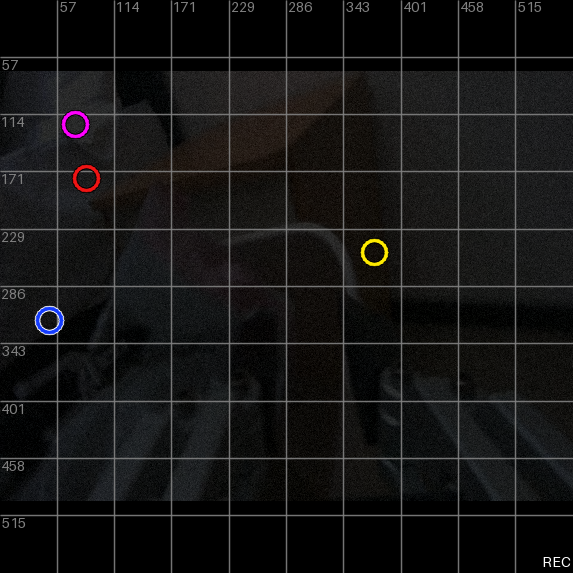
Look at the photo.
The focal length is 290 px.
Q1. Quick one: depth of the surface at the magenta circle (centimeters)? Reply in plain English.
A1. About 53.8 cm.

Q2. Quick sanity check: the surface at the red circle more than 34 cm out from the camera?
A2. yes

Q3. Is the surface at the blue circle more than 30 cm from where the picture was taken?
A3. yes

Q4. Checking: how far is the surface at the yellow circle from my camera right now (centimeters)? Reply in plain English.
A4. 57.8 cm or so.

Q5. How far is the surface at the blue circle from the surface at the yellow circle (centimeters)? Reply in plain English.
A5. 58.4 cm or so.

